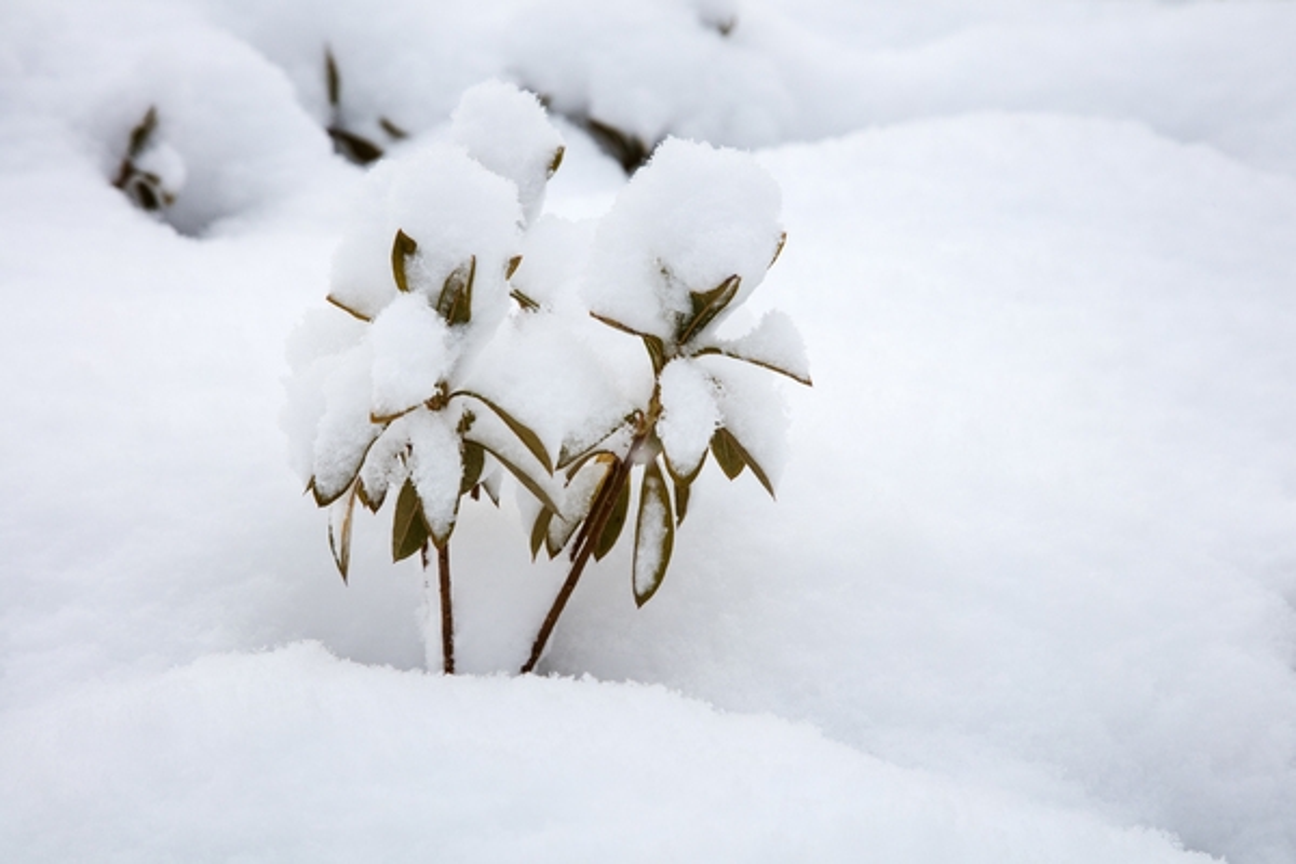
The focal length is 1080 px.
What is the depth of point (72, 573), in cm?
71.1
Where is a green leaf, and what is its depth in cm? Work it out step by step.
Pixel: (653, 534)
Opposite edges: (646, 601), (655, 461)
Apparent size = √((655 - 646)² + (601 - 461)²) = 140 px
Physical size ≈ 8.3 cm
Distance = focal length × physical size / apparent size = 1080 × 8.3 / 140 = 64.0 cm
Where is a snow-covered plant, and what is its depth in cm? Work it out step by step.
Pixel: (430, 335)
Opposite edges: (443, 664), (478, 89)
Apparent size = √((478 - 443)² + (664 - 89)²) = 576 px
Physical size ≈ 29.7 cm
Distance = focal length × physical size / apparent size = 1080 × 29.7 / 576 = 55.7 cm
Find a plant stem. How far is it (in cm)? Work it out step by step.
Pixel: (586, 547)
Opposite edges: (525, 672), (640, 433)
Apparent size = √((640 - 525)² + (672 - 433)²) = 265 px
Physical size ≈ 15.7 cm
Distance = focal length × physical size / apparent size = 1080 × 15.7 / 265 = 64.0 cm
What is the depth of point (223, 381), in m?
0.888
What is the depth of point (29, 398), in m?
0.814
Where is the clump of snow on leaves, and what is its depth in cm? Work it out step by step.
Pixel: (683, 236)
Opposite edges: (595, 312), (763, 169)
Apparent size = √((763 - 595)² + (312 - 169)²) = 221 px
Physical size ≈ 11.6 cm
Distance = focal length × physical size / apparent size = 1080 × 11.6 / 221 = 56.7 cm
